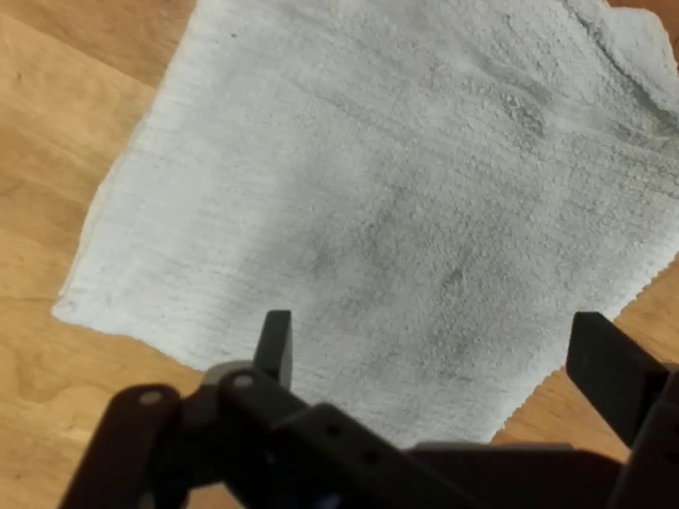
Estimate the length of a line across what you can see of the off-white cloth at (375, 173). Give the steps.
True size: about 22.9 cm
Endpoints: (158, 93), (653, 275)
Apparent size = sqrt((653 - 158)^2 + (275 - 93)^2) = 527 px
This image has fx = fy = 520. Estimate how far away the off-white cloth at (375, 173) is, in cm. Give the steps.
Depth = focal length * true size / apparent size = 520 * 22.9 / 527 = 22.6 cm
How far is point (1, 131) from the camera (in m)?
0.199
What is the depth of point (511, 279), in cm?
24.4
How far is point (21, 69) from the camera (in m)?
0.194
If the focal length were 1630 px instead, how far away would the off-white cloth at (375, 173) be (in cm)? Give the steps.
Depth = focal length * true size / apparent size = 1630 * 22.9 / 527 = 70.8 cm
